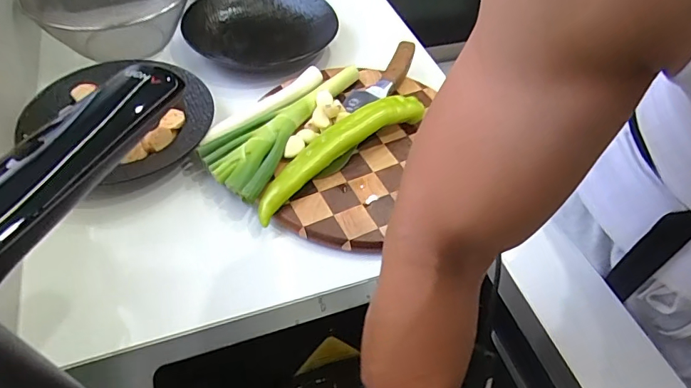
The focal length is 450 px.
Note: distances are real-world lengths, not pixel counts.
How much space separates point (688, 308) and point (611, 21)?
0.403m

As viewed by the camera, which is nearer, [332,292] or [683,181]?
[683,181]

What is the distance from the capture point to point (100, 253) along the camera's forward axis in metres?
0.464

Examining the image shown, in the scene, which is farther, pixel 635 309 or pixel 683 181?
pixel 635 309

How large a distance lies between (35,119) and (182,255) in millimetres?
240

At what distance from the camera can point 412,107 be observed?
1.901ft

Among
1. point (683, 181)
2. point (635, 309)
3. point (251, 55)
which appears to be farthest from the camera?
point (251, 55)

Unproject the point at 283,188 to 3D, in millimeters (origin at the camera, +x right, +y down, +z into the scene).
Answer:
(-70, -6, 506)

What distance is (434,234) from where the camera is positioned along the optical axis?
287 millimetres

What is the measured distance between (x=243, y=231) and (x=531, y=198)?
13.43 inches

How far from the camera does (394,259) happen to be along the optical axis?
11.96 inches

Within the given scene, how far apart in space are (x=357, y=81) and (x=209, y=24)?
10.29 inches

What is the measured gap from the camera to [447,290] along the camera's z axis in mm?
302

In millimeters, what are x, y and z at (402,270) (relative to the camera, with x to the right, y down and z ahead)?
(38, 51, 300)

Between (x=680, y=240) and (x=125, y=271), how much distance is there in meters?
0.539

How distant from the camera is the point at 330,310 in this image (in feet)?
1.513

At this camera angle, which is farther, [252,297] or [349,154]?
[349,154]

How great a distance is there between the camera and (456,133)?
0.267m

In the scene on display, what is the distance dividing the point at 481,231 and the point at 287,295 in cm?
28.7

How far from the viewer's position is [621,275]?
472 millimetres

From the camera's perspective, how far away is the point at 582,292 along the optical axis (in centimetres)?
48.0

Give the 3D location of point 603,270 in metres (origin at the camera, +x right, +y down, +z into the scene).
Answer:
(0.286, 0.086, 0.502)

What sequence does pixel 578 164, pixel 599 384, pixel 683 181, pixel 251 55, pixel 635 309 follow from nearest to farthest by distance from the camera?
pixel 578 164 < pixel 683 181 < pixel 599 384 < pixel 635 309 < pixel 251 55
